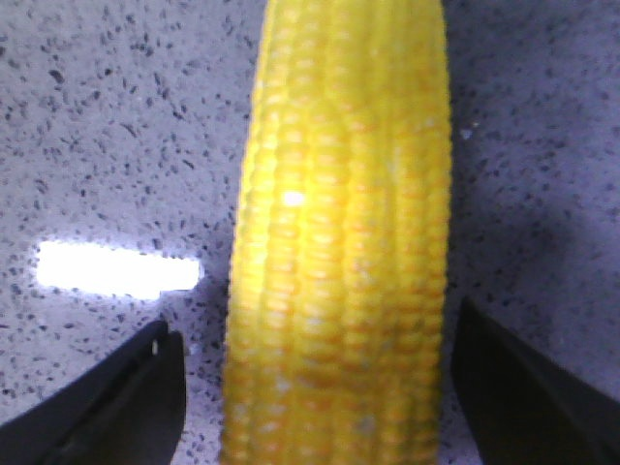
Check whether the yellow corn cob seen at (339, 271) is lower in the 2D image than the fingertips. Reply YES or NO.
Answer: NO
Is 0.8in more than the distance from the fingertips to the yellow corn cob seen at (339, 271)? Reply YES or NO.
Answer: NO
